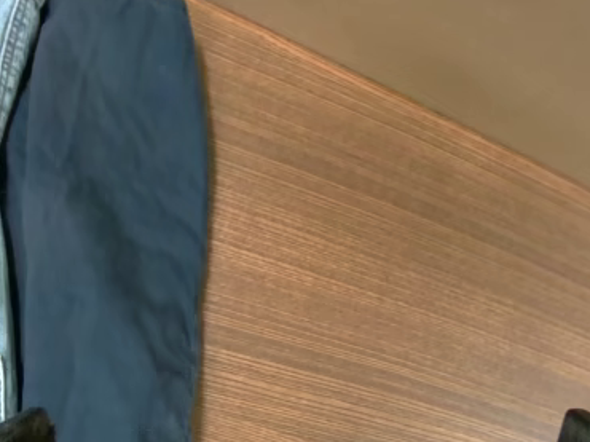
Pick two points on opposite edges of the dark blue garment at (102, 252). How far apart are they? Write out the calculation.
Real span: about 10.6 cm
Opposite edges: (11, 252), (204, 252)
Span in pixels = 204 - 11 = 193 px
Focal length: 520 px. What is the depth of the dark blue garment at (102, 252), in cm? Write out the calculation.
Depth = focal length * real span / span in pixels = 520 * 10.6 / 193 = 28.6 cm
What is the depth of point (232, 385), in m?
0.326
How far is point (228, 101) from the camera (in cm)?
38.1
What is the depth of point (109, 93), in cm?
31.2
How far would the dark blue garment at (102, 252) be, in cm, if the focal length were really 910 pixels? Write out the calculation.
Depth = focal length * real span / span in pixels = 910 * 10.6 / 193 = 50.0 cm
